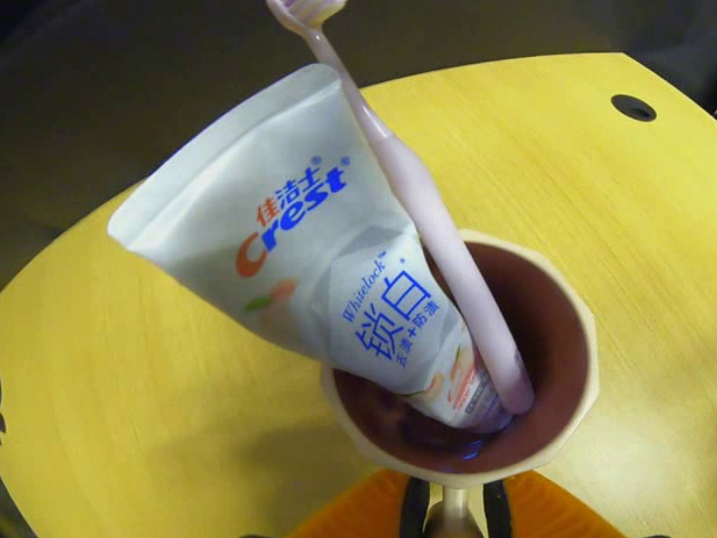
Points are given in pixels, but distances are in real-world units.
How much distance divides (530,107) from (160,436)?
44.7 centimetres

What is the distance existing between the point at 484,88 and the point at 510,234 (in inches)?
8.05

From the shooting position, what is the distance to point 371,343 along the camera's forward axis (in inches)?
2.89

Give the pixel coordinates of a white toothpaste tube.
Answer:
(274, 216)

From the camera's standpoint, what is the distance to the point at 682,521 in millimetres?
109

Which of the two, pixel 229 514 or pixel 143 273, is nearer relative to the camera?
pixel 229 514

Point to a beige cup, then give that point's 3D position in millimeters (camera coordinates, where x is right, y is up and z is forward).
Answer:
(573, 328), at (57, -18, 86)

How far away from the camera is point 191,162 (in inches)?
2.10

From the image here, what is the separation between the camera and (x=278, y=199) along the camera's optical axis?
0.06 m

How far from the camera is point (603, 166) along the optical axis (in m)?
0.26

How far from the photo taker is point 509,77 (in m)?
0.33

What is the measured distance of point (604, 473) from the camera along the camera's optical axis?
148 mm

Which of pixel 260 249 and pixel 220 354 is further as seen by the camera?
pixel 220 354

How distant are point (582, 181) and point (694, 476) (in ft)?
0.89

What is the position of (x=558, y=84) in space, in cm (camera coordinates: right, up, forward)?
(20.2, 24.1, 32.2)

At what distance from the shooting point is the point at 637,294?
0.20 meters

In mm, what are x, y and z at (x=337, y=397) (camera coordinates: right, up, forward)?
(-7, -37, 90)

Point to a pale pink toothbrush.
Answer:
[402,176]

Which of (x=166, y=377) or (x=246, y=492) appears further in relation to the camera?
(x=166, y=377)

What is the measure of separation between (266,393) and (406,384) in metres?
0.16
